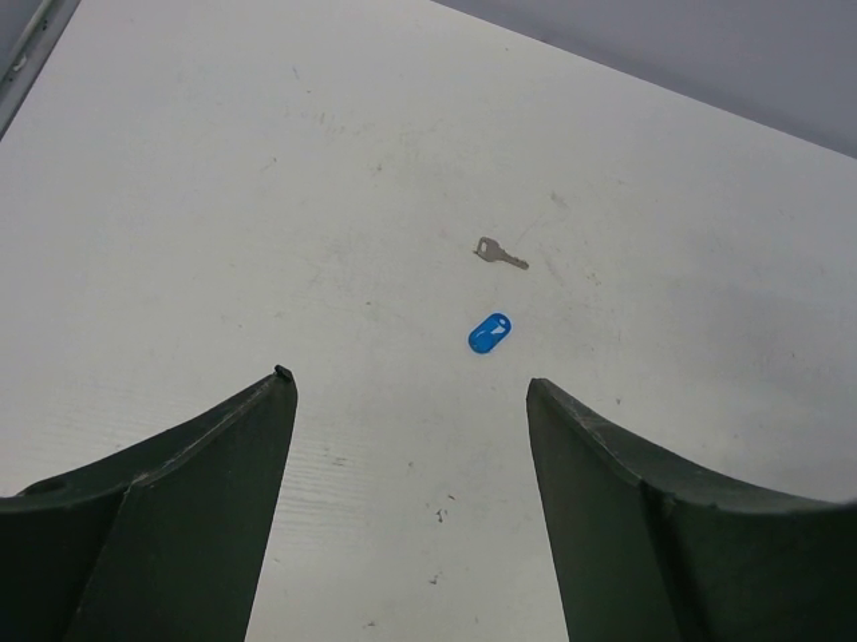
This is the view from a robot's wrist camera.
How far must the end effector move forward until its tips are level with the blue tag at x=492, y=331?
About 20.5 centimetres.

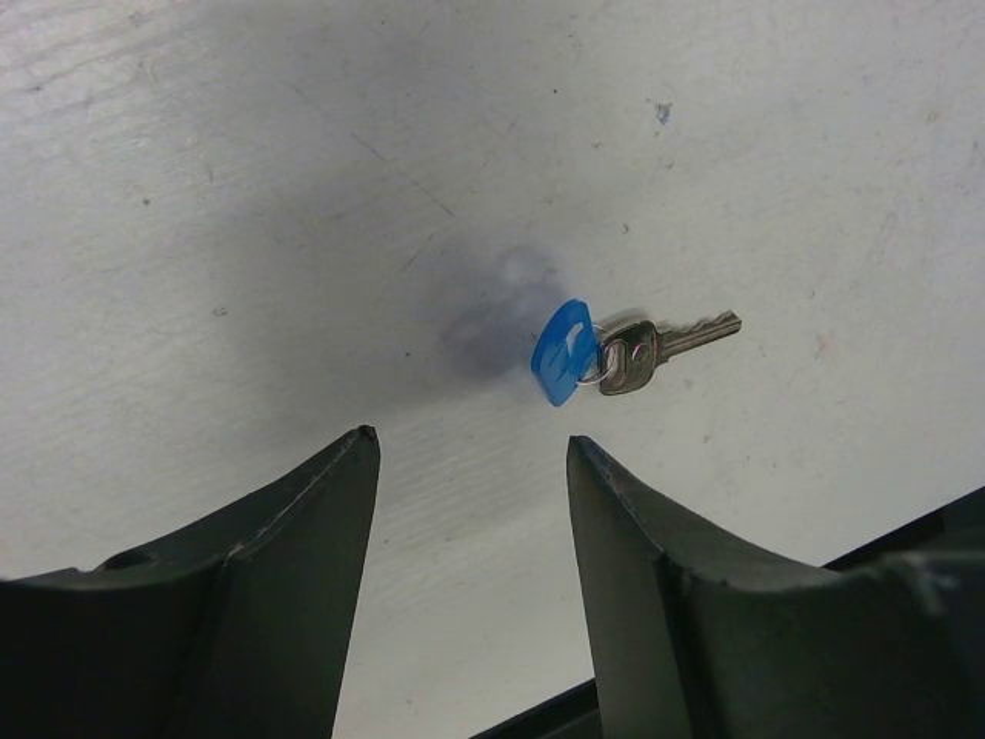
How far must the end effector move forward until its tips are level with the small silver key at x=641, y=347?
About 4.4 centimetres.

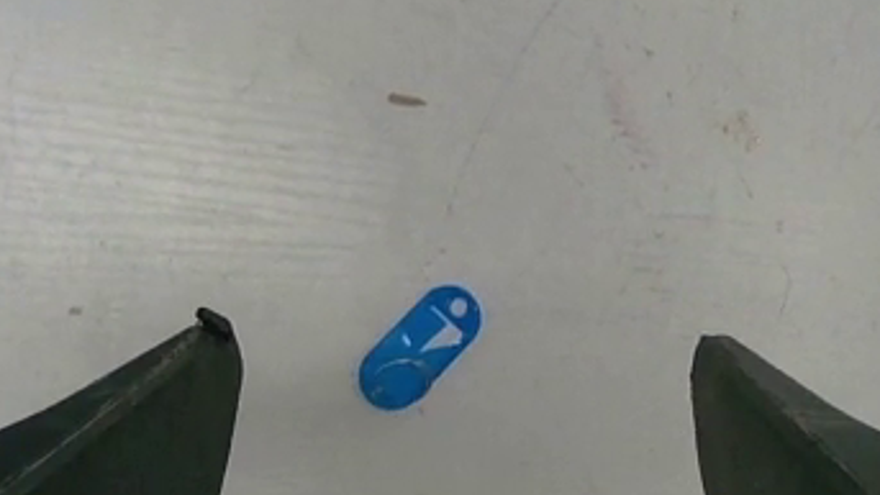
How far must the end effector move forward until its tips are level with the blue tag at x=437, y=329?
About 10.9 centimetres.

